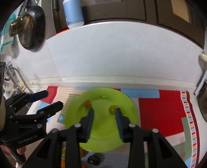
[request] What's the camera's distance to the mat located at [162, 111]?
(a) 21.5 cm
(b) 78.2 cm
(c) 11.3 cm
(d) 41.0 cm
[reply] a
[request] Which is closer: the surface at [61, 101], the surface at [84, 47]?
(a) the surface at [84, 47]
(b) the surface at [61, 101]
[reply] a
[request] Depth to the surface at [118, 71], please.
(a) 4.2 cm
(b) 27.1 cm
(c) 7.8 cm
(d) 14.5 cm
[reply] b
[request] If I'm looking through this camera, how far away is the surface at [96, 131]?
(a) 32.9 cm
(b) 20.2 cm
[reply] b
